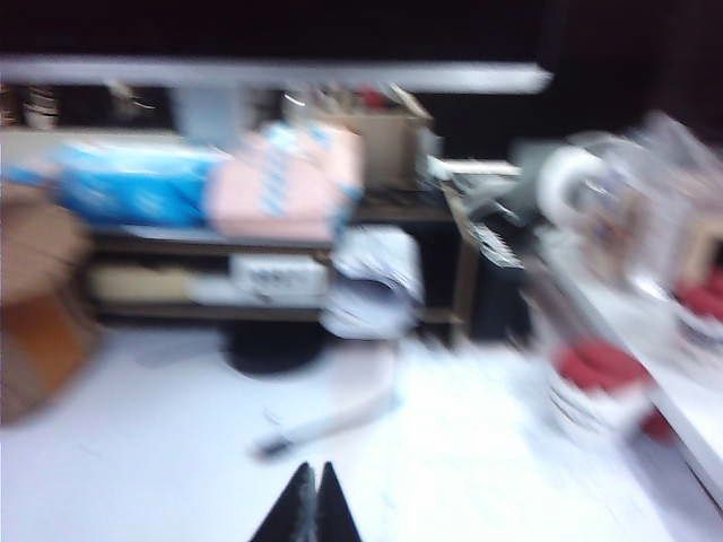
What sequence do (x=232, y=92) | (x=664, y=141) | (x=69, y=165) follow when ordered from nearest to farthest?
1. (x=664, y=141)
2. (x=69, y=165)
3. (x=232, y=92)

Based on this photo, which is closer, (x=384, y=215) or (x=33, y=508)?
(x=33, y=508)

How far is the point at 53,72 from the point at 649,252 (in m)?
0.558

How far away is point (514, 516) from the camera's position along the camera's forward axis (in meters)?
0.327

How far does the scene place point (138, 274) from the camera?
47.5 cm

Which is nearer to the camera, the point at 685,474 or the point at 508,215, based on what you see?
the point at 685,474

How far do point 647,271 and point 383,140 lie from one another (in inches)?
12.56

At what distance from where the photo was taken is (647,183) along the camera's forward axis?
0.463 m

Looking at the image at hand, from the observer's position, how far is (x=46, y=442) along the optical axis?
376 mm

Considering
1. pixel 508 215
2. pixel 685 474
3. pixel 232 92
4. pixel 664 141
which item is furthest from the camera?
pixel 508 215

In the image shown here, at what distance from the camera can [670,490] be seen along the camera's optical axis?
35.1 cm

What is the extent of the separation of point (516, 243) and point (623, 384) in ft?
1.078

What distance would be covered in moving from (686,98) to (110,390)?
0.616m

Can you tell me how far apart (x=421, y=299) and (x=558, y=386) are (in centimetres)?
15.9

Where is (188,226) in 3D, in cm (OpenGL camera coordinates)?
(-16.1, 3.9, -46.2)

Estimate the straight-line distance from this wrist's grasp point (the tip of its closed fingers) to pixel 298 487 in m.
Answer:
0.010

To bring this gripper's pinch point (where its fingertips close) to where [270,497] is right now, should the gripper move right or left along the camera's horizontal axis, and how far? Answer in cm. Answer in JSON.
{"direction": "left", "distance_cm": 5.5}

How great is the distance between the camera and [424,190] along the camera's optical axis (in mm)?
609

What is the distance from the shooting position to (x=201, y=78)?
18.24 inches

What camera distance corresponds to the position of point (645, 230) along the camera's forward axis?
46.5 centimetres

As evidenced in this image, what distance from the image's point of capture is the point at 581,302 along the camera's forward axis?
1.666 feet

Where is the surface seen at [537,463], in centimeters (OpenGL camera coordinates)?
(12.1, -13.9, -37.1)

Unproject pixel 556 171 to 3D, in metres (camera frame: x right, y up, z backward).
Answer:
(0.205, 0.107, -0.560)

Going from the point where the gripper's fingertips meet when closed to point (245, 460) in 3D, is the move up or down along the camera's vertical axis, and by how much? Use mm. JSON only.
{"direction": "down", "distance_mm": 98}

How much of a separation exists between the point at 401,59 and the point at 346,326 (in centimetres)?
23.8

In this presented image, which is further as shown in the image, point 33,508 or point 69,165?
point 69,165

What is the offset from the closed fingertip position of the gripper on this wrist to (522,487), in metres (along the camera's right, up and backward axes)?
(0.114, -0.111, -0.254)
